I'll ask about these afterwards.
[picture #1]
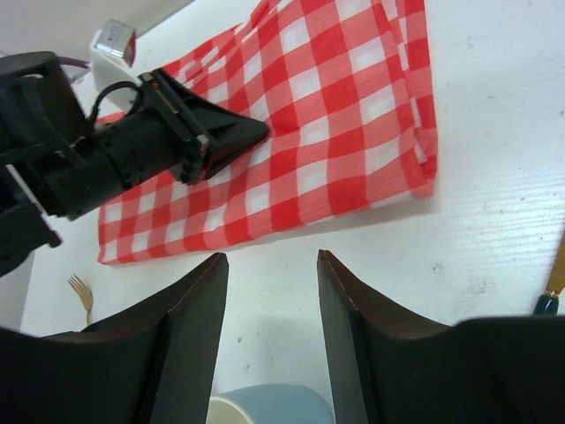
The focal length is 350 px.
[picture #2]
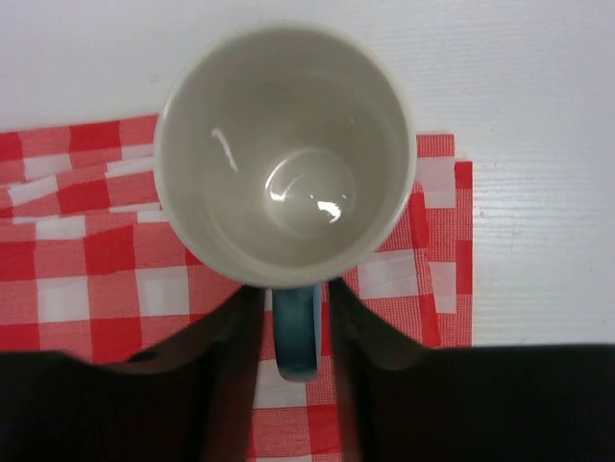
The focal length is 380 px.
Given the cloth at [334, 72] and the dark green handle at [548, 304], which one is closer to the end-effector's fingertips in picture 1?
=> The dark green handle.
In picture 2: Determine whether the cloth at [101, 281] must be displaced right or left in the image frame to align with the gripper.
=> Right.
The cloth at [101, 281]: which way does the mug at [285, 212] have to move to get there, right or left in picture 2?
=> Left.
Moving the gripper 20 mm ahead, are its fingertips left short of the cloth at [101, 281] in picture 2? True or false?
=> True.
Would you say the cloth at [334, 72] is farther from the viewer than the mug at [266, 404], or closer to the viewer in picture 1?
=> Farther.
